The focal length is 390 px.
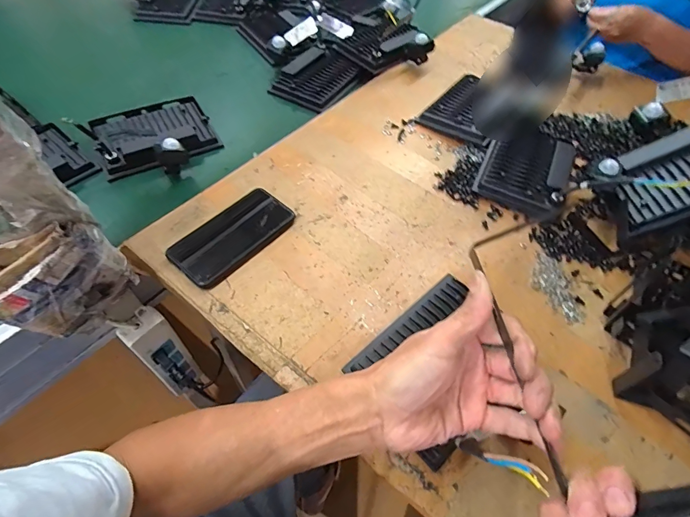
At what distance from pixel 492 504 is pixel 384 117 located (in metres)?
0.573

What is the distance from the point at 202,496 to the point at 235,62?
2.637 ft

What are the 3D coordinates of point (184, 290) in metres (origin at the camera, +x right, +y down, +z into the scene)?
(-0.190, 0.038, 0.457)

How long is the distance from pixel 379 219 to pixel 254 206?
0.174m

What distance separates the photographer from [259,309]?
1.471 ft

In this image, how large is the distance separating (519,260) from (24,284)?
55.1 cm

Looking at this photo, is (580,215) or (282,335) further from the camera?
(580,215)

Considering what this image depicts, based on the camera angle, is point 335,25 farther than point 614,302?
Yes

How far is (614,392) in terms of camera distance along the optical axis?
40.6 cm

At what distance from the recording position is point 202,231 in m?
0.501

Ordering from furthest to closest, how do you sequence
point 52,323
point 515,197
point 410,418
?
1. point 515,197
2. point 52,323
3. point 410,418

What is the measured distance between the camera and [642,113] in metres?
0.564

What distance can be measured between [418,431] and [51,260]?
36.3cm

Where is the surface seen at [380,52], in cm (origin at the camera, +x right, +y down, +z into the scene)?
(6.8, -39.9, 74.6)

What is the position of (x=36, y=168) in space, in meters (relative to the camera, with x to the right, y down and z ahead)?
(-0.261, -0.076, 0.327)

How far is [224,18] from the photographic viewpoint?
2.970ft

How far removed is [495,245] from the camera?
0.517m

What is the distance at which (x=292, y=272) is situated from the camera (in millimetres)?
483

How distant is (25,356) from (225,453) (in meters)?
0.347

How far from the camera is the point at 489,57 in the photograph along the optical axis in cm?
84.5

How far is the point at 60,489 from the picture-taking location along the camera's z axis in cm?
24.7

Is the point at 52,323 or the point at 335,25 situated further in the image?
the point at 335,25

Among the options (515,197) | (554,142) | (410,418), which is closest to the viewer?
(410,418)
